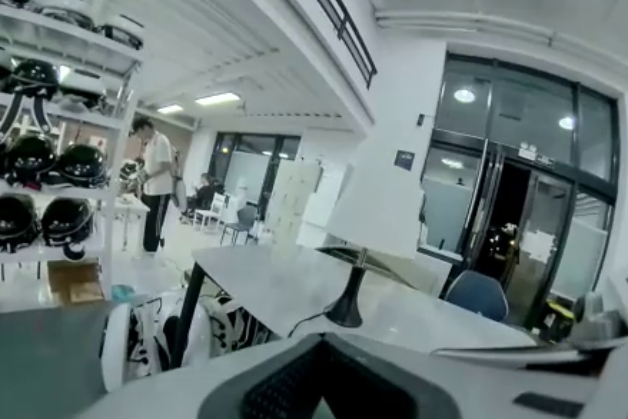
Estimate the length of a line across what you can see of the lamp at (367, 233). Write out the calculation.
Physical size ≈ 18.5 cm
Edge pixels: (327, 229), (417, 238)
Apparent size = √((417 − 327)² + (238 − 229)²) = 90 px
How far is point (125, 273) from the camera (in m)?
1.675
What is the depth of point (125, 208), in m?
1.725
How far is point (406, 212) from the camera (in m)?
0.411
